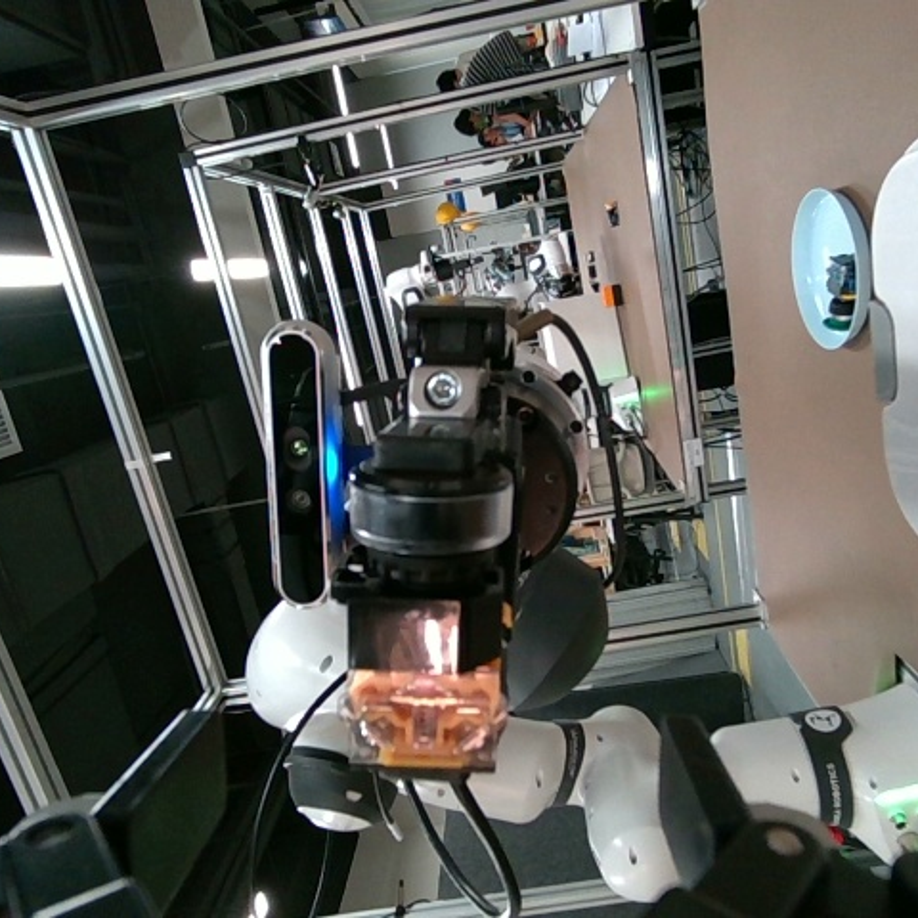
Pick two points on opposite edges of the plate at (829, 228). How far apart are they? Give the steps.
True span ~ 18.2 cm
Opposite edges: (831, 192), (831, 349)
Span in the image = 349 - 192 = 157 px
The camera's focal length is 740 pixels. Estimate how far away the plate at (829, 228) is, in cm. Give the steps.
Depth = focal length * true span / span in the image = 740 * 18.2 / 157 = 85.8 cm
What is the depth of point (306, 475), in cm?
29.6
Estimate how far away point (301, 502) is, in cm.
29.9
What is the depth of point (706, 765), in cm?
12.5
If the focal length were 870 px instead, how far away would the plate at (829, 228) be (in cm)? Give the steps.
Depth = focal length * true span / span in the image = 870 * 18.2 / 157 = 100.9 cm
